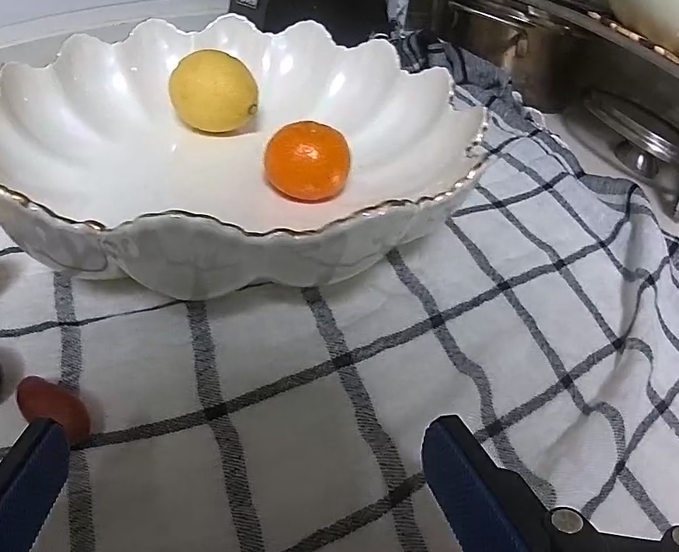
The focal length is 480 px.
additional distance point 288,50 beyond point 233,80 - 5.4 cm.
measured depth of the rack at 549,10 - 37.8 cm.
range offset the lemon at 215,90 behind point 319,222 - 3.8 cm.
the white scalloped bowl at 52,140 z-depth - 25.2 cm.
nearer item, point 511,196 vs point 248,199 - Point 248,199.
